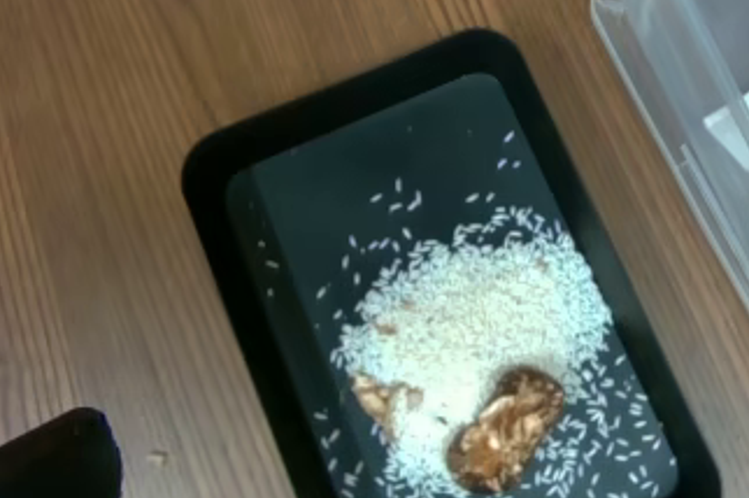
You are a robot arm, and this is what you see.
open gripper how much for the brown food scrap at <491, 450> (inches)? 1.3 in
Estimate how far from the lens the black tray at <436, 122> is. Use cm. 42.3 cm
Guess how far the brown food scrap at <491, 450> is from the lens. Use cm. 38.0 cm
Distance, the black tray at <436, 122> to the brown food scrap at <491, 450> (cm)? 17.7 cm
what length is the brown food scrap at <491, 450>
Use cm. 6.9 cm
